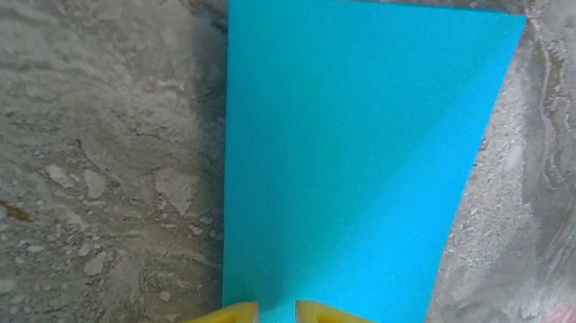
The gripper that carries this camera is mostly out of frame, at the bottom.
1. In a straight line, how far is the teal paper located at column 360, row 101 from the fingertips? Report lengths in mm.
About 57 millimetres
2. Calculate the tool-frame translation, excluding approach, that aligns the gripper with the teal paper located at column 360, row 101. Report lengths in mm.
Right by 20 millimetres, then up by 49 millimetres
